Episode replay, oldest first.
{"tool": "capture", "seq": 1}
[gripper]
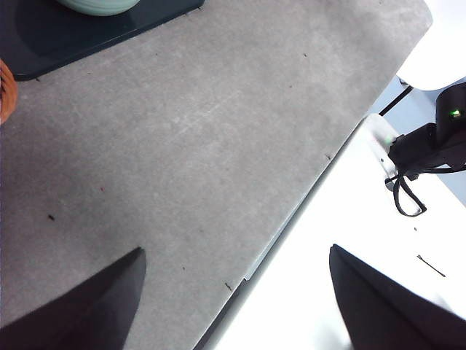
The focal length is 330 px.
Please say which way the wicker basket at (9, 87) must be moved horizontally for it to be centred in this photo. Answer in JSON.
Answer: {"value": "right"}
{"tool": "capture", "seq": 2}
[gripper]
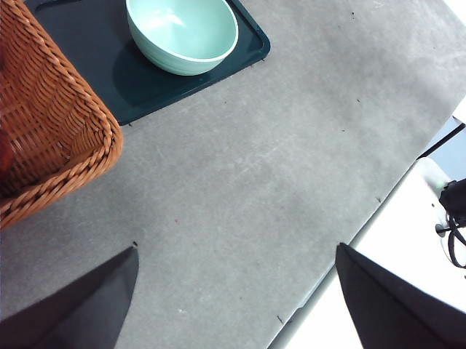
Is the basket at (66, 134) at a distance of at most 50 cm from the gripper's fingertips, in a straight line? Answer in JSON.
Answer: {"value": true}
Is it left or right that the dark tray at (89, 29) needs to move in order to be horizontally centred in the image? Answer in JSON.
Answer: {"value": "right"}
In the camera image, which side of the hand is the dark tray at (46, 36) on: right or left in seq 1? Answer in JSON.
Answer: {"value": "left"}
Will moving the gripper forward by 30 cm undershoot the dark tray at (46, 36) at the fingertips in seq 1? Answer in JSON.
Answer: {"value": false}
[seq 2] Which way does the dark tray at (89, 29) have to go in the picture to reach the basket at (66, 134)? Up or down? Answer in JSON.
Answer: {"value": "down"}
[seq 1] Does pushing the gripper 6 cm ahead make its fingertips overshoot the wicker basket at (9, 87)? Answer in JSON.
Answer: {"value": false}
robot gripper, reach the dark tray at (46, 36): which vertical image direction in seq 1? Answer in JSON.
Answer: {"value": "up"}
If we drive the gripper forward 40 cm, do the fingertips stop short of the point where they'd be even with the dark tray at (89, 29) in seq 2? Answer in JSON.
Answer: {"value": false}
